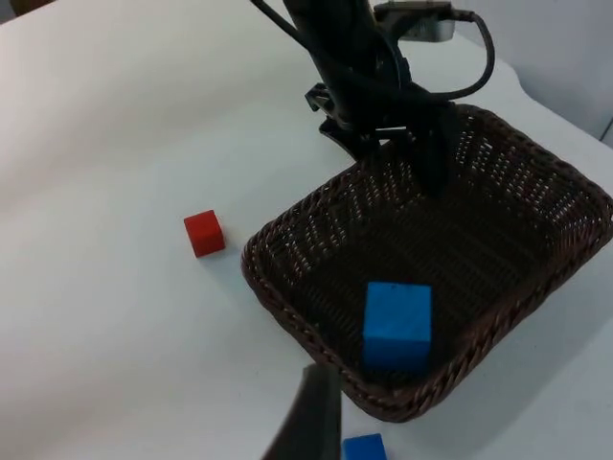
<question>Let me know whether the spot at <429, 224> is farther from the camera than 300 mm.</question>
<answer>Yes</answer>
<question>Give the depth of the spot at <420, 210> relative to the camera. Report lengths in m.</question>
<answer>Roughly 0.580 m</answer>
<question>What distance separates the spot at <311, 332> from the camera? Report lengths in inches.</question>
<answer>Roughly 17.3 in</answer>
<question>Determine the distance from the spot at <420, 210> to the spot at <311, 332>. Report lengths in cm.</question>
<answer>Roughly 20.5 cm</answer>
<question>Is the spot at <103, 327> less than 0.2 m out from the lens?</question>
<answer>No</answer>
